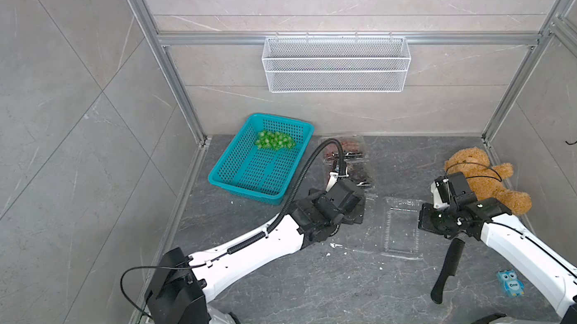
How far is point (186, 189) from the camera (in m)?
1.125
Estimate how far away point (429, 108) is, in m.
1.167
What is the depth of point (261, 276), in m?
0.876
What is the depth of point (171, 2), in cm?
86.4
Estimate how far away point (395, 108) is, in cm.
116.3
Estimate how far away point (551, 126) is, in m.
0.939
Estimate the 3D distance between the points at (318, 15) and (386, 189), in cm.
60.8
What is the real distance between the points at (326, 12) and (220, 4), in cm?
30.6
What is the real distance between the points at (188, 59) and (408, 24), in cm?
72.0
